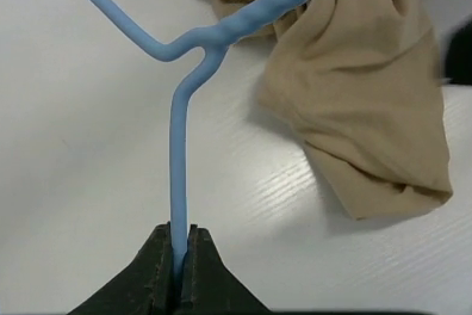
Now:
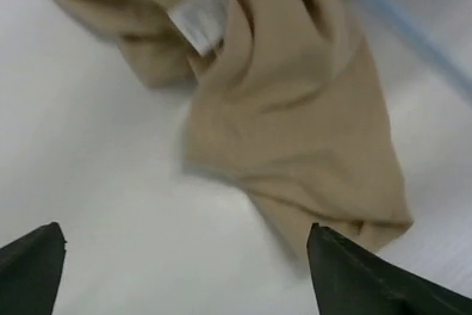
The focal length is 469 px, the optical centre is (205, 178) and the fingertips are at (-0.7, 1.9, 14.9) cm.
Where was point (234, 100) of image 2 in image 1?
[308, 57]
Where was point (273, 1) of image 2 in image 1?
out of view
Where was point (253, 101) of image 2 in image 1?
[325, 60]
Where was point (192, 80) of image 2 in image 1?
[272, 39]
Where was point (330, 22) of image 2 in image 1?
[406, 2]
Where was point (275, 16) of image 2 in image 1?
out of view
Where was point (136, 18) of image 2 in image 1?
out of view
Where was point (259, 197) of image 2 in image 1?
[314, 150]
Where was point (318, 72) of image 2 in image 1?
[388, 43]
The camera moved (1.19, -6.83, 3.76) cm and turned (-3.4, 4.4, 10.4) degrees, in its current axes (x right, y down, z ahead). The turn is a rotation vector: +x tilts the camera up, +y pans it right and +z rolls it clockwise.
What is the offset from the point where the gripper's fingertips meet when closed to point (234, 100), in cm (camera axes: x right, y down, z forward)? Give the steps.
In image 1: (308, 57)
Lens distortion: small
Without the rotation = (308, 57) rotated by (3.4, -4.4, -10.4) degrees = (246, 15)
Parallax in y = 15 - 100 = -85 px
Pixels from centre = 15 - 178 = -163 px
Depth = (focal length × move down - pixels from centre × move ahead) / parallax = (469 × (-6.83) - (-163) × 3.76) / (-85) = (-3203.27 - (-612.88)) / (-85) = -2590.39 / (-85) = 30.5 cm
Right of the camera = (x - centre x) × depth / focal length = (234 - 205) × 30.5 / 469 = 1.9 cm
Down from the camera = (y - centre y) × depth / focal length = (100 - 178) × 30.5 / 469 = -5.1 cm
Offset = (right, down, depth) - fingertips = (1.9, -5.1, 30.5) - (-0.7, 1.9, 14.9) = (2.6, -7.0, 15.6) cm
Would the fingertips close on that exact spot? no
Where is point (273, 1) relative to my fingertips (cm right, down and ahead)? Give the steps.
In image 1: out of view, so can't triangulate
Depth ≈ 27.7 cm
Right of the camera = (x - centre x) × depth / focal length = (273 - 205) × 27.7 / 469 = 4.0 cm
Down from the camera = (y - centre y) × depth / focal length = (1 - 178) × 27.7 / 469 = -10.5 cm
Offset = (right, down, depth) - fingertips = (4.0, -10.5, 27.7) - (-0.7, 1.9, 14.9) = (4.7, -12.4, 12.8) cm
Would the fingertips close on that exact spot? no
